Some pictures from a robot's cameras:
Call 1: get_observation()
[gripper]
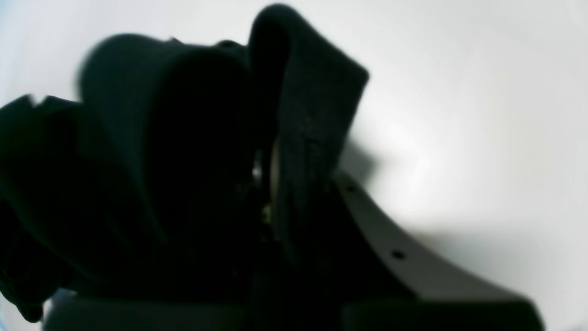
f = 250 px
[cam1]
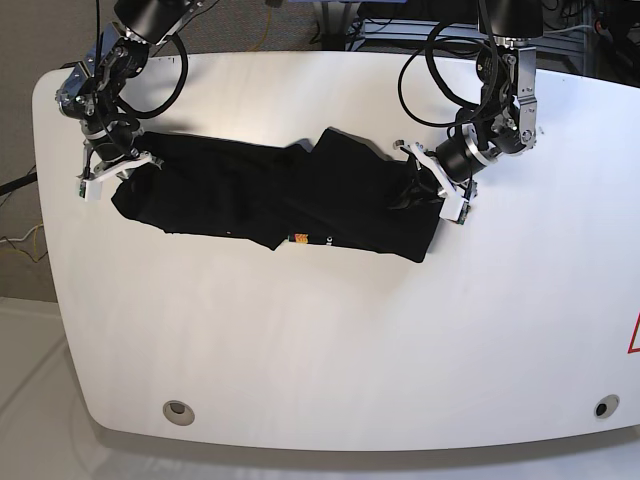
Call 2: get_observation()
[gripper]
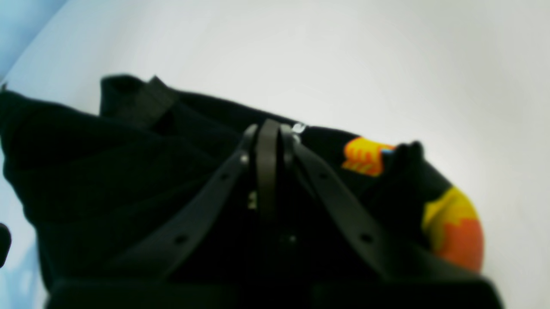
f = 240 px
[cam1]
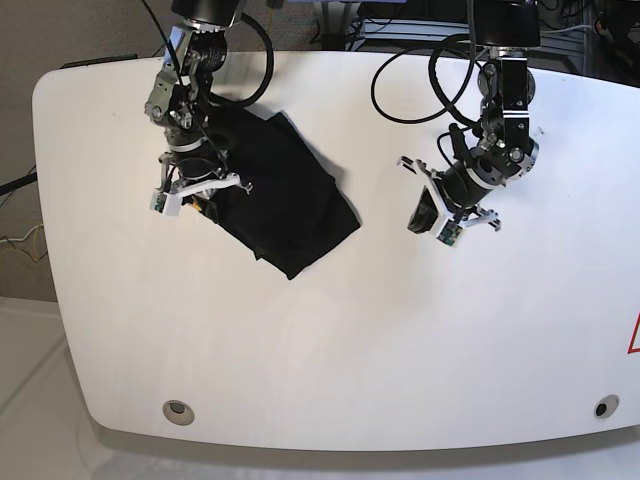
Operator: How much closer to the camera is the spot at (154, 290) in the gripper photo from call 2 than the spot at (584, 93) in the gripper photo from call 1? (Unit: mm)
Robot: 121mm
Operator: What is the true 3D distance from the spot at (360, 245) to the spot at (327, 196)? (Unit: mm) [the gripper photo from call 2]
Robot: 20mm
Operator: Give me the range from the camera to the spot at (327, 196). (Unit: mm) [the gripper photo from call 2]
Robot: 74mm
